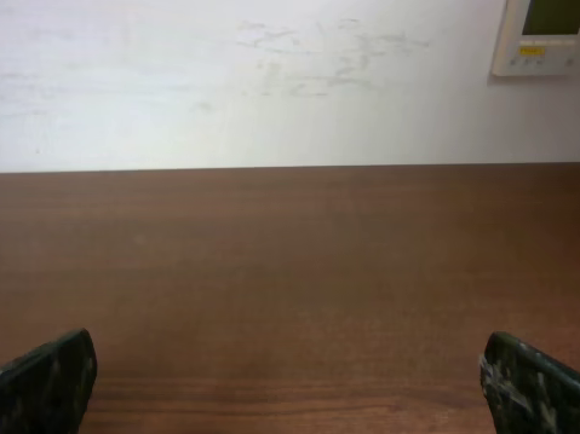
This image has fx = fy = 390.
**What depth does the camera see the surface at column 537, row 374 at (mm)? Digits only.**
75

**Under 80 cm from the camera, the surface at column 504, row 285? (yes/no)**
Yes

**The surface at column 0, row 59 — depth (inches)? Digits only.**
21

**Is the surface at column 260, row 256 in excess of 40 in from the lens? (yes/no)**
No

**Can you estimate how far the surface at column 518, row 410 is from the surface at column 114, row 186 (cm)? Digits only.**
58

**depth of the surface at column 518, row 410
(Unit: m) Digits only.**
0.08

